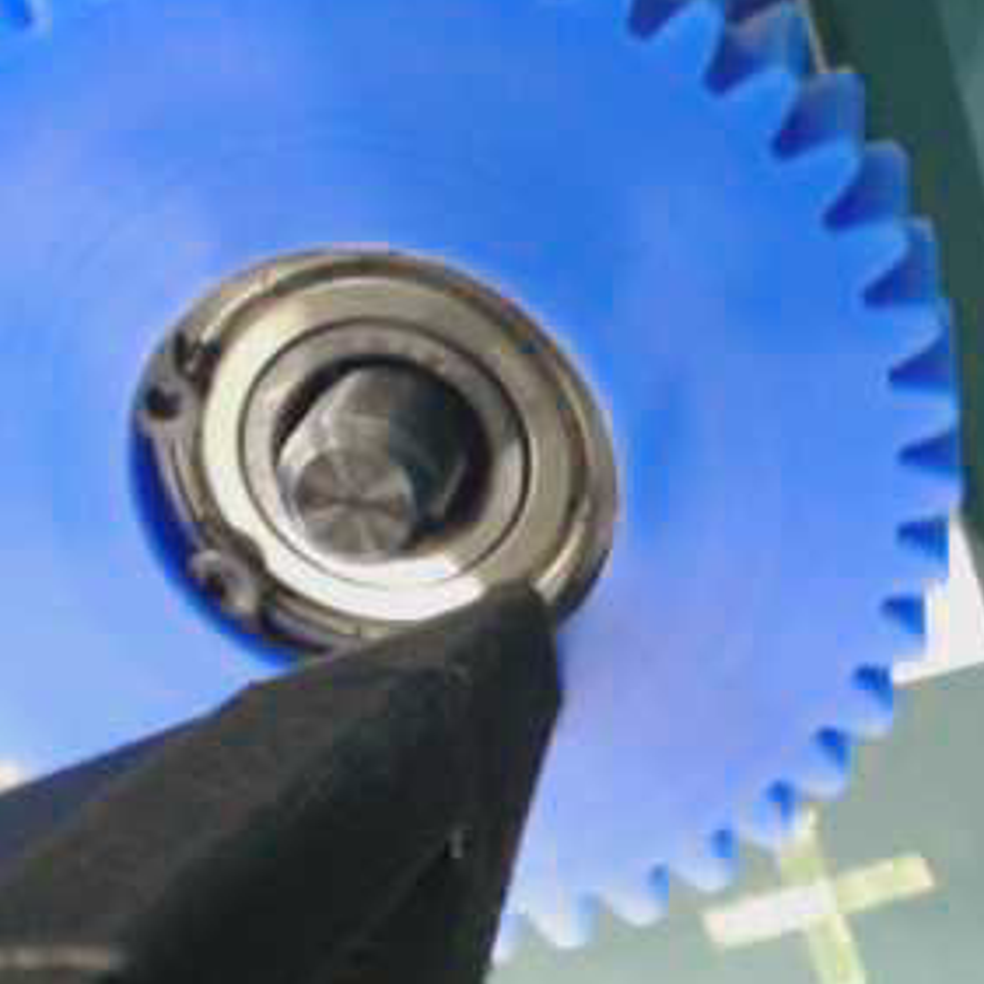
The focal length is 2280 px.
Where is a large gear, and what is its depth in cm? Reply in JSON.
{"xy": [386, 407], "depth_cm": 16.1}
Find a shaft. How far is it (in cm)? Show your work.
Position in the image: (376, 488)
Opposite edges: (305, 533), (446, 392)
Size in the image = sqrt((446 - 305)^2 + (533 - 392)^2) = 199 px
Real size: about 1.4 cm
Depth = focal length * real size / size in the image = 2280 * 1.4 / 199 = 16.0 cm
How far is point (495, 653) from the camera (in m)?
0.152
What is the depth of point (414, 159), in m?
0.156
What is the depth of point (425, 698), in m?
0.134
